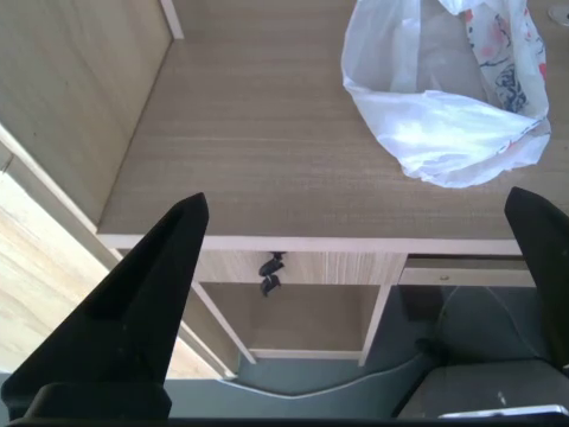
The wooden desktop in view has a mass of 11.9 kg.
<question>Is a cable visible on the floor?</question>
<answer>Yes, it is.</answer>
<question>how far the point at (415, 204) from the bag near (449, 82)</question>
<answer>20.5 cm</answer>
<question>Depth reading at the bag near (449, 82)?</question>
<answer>50.2 cm</answer>
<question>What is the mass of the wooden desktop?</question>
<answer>The wooden desktop has a mass of 11.9 kg.</answer>
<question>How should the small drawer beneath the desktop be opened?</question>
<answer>By gently pulling its black handle</answer>
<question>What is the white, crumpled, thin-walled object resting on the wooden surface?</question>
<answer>A plastic bag</answer>
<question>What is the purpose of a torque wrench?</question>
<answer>A torque wrench is used to tighten a fastener to a specified torque.</answer>
